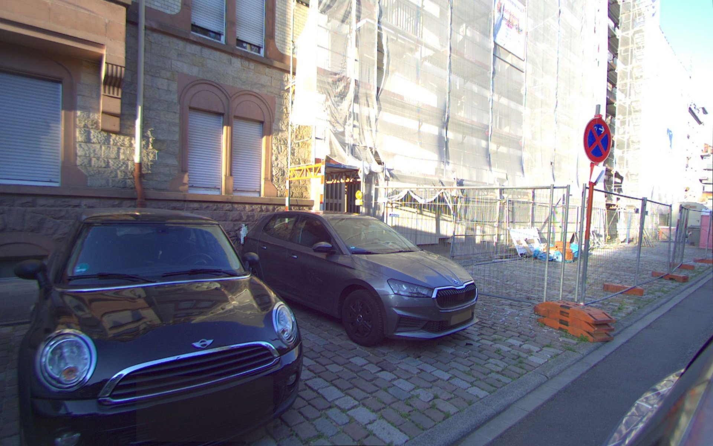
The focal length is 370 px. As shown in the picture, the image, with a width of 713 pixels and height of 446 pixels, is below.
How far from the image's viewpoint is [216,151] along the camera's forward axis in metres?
8.58

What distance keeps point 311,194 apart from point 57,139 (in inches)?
215

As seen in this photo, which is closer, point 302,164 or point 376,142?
point 302,164

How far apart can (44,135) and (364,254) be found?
6339 mm

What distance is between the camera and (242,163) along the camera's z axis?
9000 mm

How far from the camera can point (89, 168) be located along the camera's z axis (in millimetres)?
6877

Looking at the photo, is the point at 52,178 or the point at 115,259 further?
the point at 52,178

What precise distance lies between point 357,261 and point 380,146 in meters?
7.63

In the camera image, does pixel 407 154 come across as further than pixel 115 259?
Yes

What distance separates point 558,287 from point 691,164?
5020 centimetres

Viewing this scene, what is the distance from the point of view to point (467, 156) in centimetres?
1456

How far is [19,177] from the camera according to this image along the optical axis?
6.40m

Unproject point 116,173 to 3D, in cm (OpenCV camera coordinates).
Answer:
(-455, -85, 714)

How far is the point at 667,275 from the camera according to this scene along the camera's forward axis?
10154 millimetres

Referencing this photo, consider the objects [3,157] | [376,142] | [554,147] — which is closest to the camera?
[3,157]

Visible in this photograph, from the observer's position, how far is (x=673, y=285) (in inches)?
340

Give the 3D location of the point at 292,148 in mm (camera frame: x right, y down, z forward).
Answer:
(-1548, -1769, 9652)

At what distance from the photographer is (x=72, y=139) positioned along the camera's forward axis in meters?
6.71

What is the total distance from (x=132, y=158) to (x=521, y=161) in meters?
13.0

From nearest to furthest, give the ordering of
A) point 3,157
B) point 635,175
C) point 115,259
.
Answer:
point 115,259
point 3,157
point 635,175

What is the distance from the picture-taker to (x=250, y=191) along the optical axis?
921 centimetres

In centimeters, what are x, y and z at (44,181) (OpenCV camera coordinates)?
(-552, -64, 663)

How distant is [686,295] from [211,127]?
10867mm
